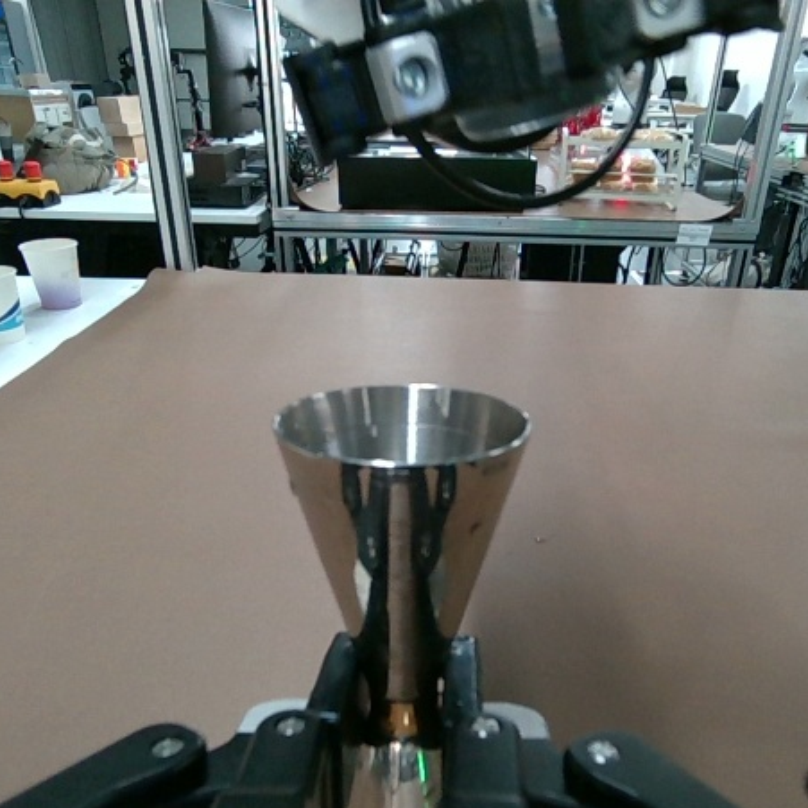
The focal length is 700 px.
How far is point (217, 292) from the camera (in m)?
1.045
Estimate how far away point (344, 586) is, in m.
0.121
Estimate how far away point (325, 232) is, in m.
1.668
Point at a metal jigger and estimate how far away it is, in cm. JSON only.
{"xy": [400, 470], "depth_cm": 10.5}
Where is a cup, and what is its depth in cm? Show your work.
Position in the image: (54, 267)
Edge pixels: (47, 238), (52, 308)
Span in the image = sqrt((52 - 47)**2 + (308 - 238)**2) = 70 px
Actual span ~ 9.6 cm
Distance from the camera = focal length * actual span / span in the image = 700 * 9.6 / 70 = 96.0 cm
